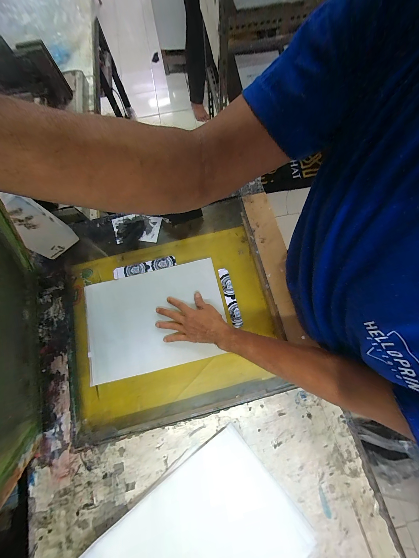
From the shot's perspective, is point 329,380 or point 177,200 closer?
point 177,200

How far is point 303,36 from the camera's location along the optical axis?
0.17 m

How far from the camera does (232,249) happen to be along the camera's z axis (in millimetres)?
595

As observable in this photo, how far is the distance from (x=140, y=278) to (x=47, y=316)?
0.827ft

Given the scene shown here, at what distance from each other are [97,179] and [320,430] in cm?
59.9

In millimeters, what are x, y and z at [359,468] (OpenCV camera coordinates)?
(314, 398, 421)

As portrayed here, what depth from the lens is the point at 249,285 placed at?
0.59 m

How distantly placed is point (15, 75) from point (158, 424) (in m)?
1.08

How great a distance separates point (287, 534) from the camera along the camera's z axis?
404mm

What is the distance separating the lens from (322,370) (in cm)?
32.5

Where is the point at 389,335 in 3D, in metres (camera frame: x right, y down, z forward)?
(0.166, 0.052, 0.185)

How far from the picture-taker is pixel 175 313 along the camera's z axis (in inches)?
19.72

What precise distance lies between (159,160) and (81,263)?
1.794 ft

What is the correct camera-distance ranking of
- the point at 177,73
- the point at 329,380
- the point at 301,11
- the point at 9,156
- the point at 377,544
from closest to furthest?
1. the point at 9,156
2. the point at 329,380
3. the point at 377,544
4. the point at 301,11
5. the point at 177,73

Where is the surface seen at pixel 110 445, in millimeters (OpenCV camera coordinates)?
(-219, 369, 443)

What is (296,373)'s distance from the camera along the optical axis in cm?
33.9

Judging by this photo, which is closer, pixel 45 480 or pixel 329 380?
pixel 329 380

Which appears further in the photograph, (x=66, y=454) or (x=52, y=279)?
(x=52, y=279)

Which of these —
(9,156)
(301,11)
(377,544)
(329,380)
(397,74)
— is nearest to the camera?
(9,156)

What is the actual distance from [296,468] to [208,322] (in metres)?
0.36

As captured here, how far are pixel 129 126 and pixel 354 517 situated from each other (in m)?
0.74

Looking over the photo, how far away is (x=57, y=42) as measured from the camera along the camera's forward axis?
77.1cm

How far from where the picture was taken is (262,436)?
0.44 meters
